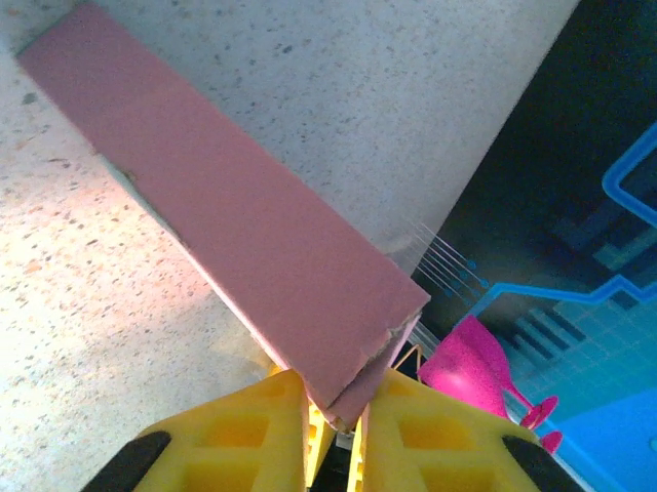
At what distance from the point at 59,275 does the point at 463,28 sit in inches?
11.67

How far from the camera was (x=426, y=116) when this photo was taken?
34.6 cm

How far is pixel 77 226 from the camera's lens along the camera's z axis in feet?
0.549

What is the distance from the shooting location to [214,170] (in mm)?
95

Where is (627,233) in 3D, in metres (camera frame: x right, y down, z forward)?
(0.386, -0.016, 0.510)

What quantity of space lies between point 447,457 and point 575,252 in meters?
0.622

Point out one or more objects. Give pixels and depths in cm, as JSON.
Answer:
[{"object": "box", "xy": [236, 226], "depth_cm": 8.9}]

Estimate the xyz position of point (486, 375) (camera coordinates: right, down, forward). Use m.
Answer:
(0.204, 0.169, 0.514)

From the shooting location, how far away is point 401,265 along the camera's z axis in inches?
29.08

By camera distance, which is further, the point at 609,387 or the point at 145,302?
the point at 609,387

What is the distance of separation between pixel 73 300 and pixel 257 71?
143mm

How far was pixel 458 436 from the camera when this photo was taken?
0.067 m

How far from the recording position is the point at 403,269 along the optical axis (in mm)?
772

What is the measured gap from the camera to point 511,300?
714 millimetres

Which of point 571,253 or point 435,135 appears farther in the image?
point 571,253

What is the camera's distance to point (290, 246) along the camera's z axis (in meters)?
0.087
